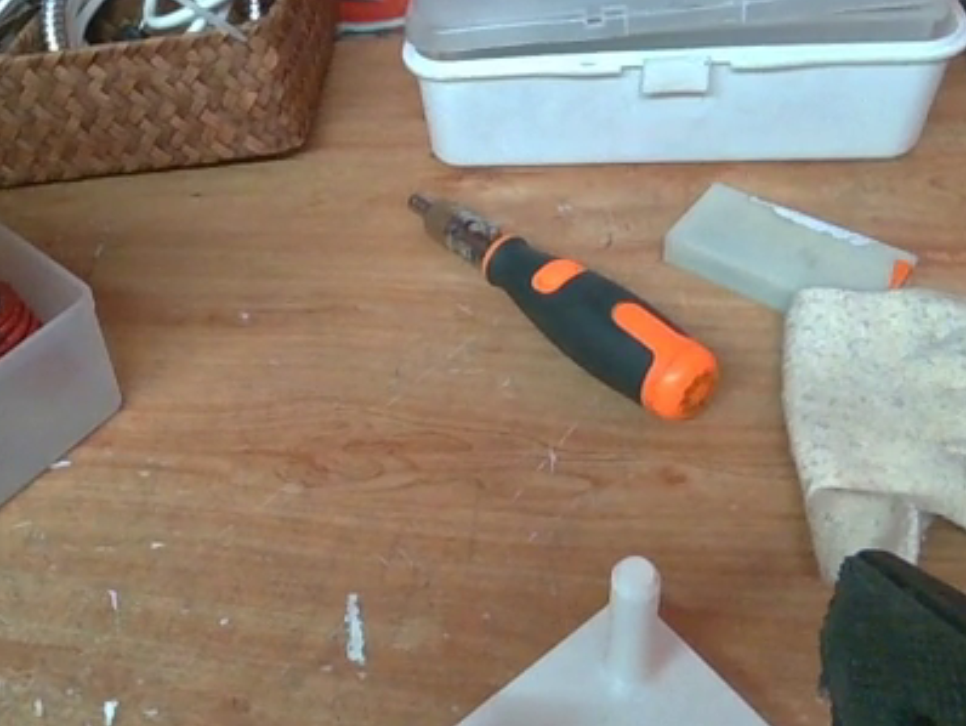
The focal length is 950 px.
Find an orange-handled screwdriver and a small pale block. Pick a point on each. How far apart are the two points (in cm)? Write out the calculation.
Orange-handled screwdriver: at (588, 302), depth: about 39.3 cm
Small pale block: at (785, 244), depth: about 42.3 cm
Gap across the image: about 9.9 cm
Depth gap = 42.3 - 39.3 = 3.0 cm
Total distance = sqrt(gap across the image^2 + depth gap^2) = sqrt(9.9^2 + 3.0^2) = 10.3 cm
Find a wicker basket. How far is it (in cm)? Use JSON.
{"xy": [93, 61], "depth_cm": 50.4}
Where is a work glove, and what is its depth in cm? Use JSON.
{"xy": [955, 413], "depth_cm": 34.4}
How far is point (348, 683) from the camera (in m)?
0.327
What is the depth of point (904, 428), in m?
0.345
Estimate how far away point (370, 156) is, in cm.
54.7
